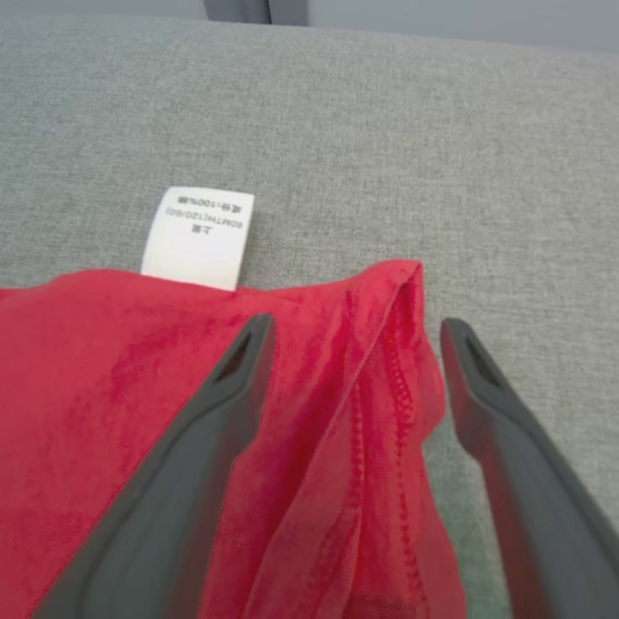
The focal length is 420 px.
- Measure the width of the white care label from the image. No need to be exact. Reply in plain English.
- That'd be about 28 mm.
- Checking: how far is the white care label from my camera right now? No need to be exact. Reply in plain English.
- About 124 mm.
